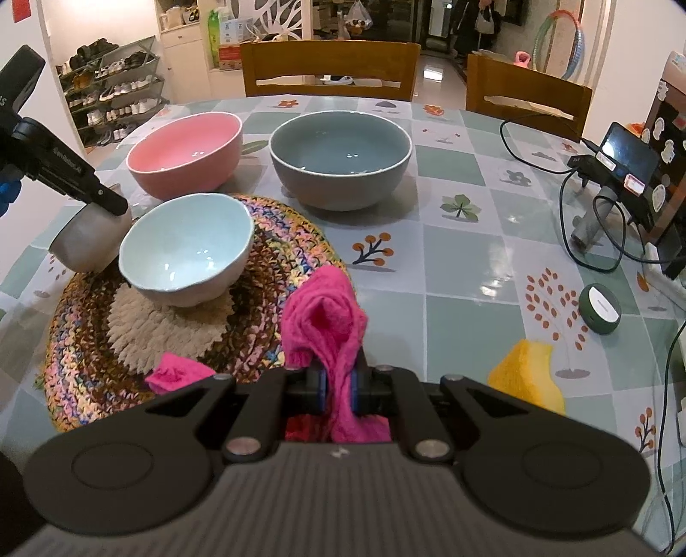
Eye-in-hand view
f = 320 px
sensor-to-point (439,46) distance: 3.87 m
depth at point (149,53): 1.74 m
point (591,195) → point (553,139) length: 0.21 m
